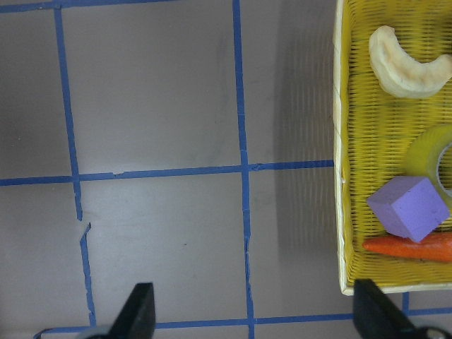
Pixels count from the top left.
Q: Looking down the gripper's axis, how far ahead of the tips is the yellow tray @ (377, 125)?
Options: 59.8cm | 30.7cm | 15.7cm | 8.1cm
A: 30.7cm
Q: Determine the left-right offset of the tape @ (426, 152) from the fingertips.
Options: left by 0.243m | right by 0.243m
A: right by 0.243m
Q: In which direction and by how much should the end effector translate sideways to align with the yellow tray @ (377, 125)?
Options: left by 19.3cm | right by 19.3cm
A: right by 19.3cm
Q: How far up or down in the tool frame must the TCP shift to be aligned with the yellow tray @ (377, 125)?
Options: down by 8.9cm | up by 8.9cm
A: up by 8.9cm
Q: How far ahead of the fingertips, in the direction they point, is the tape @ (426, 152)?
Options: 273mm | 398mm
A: 273mm
